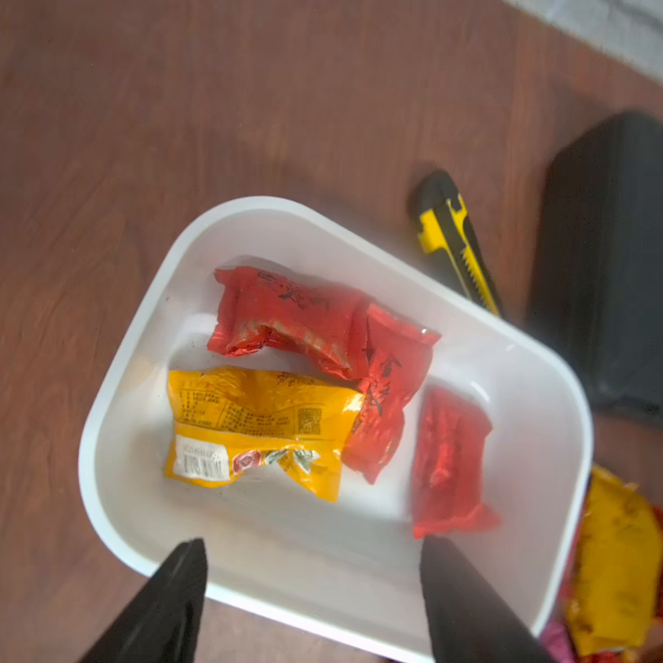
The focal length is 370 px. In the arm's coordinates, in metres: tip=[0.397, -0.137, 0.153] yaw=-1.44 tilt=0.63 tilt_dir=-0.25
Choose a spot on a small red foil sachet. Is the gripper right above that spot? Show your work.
Small red foil sachet: at (454, 424)
Going straight down, the gripper lands at: (268, 469)
Offset right in the picture ≈ 0.126 m
Offset up in the picture ≈ 0.015 m
Picture right, in the arm's axes = (cos(yaw), sin(yaw)) = (cos(-1.44), sin(-1.44)) = (0.130, -0.991)
Picture up, in the arm's axes = (-sin(yaw), cos(yaw)) = (0.991, 0.130)
Move = offset right × picture right + offset up × picture up = 0.126 × (0.130, -0.991) + 0.015 × (0.991, 0.130) = (0.031, -0.123) m
New position = tip + move = (0.397, -0.137) + (0.031, -0.123) = (0.428, -0.260) m
Distance to move = √(0.031² + (-0.123)²) = 0.127 m
Lined up (within 0.02 m)? 0.127 ≥ 0.02, so no
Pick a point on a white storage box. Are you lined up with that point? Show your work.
White storage box: at (311, 562)
Going straight down, the gripper lands at: (268, 469)
Offset right in the picture ≈ 0.030 m
Offset up in the picture ≈ -0.056 m
Picture right, in the arm's axes = (cos(yaw), sin(yaw)) = (cos(-1.44), sin(-1.44)) = (0.130, -0.991)
Picture up, in the arm's axes = (-sin(yaw), cos(yaw)) = (0.991, 0.130)
Move = offset right × picture right + offset up × picture up = 0.030 × (0.130, -0.991) + (-0.056) × (0.991, 0.130) = (-0.052, -0.037) m
New position = tip + move = (0.397, -0.137) + (-0.052, -0.037) = (0.345, -0.174) m
Distance to move = √((-0.052)² + (-0.037)²) = 0.064 m
Lined up (within 0.02 m)? 0.064 ≥ 0.02, so no
